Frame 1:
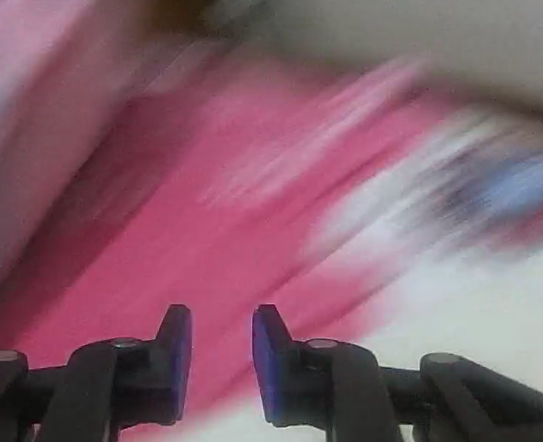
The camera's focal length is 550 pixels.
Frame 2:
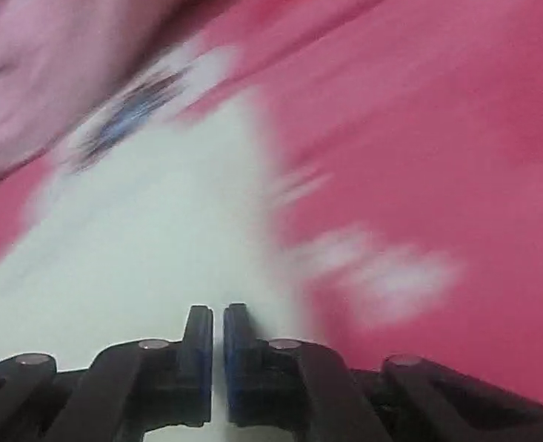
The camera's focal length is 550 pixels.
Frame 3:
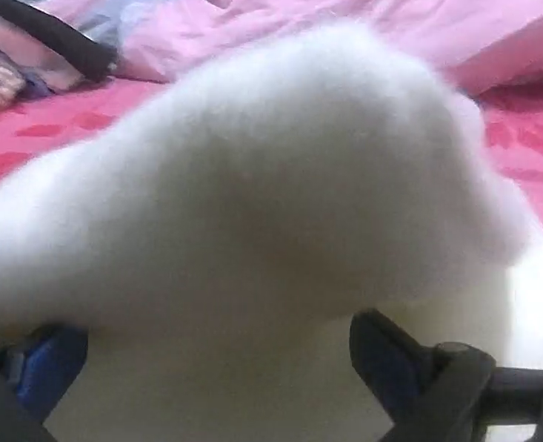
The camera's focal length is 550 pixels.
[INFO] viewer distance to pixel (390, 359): 10cm
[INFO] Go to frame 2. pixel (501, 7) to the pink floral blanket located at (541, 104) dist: 9cm
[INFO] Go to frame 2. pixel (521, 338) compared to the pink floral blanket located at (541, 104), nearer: pixel (521, 338)
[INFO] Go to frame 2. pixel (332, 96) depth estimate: 28cm
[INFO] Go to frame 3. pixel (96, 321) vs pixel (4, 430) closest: pixel (4, 430)
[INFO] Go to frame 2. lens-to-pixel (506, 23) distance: 23cm
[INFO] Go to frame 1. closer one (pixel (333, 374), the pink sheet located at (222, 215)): pixel (333, 374)
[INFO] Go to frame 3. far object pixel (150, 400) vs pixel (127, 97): pixel (127, 97)
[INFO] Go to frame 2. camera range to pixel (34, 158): 60cm
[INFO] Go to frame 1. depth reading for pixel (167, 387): 9cm
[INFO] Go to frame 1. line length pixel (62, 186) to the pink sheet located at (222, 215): 18cm
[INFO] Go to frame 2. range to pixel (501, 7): 24cm
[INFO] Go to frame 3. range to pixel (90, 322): 11cm
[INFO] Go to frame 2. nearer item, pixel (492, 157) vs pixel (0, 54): pixel (492, 157)
